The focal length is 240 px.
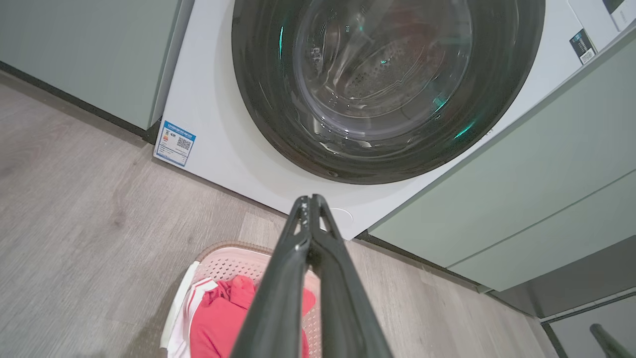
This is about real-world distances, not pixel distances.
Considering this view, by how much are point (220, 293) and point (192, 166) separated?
1.010 ft

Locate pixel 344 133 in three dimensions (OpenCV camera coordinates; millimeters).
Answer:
(56, -82, 515)

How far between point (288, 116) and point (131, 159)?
0.416 m

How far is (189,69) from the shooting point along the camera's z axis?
1.430 feet

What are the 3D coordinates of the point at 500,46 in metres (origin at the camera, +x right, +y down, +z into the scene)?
(0.294, -0.202, 0.379)

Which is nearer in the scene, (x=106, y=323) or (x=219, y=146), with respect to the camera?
(x=106, y=323)

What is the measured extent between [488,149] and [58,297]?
2.820ft

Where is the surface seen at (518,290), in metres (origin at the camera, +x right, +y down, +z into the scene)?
(0.984, 0.580, 1.151)

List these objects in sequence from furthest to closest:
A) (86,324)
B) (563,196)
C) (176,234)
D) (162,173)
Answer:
(563,196) → (162,173) → (176,234) → (86,324)

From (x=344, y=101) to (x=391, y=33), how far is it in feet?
0.474

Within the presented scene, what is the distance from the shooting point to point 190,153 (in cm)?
56.9

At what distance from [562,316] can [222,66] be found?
212.6cm

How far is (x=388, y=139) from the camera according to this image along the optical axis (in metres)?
0.514

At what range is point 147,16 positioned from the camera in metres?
0.386

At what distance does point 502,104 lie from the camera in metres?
0.428

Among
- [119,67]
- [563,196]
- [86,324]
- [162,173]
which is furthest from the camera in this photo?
[563,196]

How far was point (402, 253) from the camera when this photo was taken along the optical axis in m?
0.945

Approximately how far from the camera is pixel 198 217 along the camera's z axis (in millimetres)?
585

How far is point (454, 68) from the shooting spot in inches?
16.90

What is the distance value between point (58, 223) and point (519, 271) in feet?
4.841

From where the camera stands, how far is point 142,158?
59.5 centimetres

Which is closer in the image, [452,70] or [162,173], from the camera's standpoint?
[452,70]

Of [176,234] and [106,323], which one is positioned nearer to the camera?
[106,323]
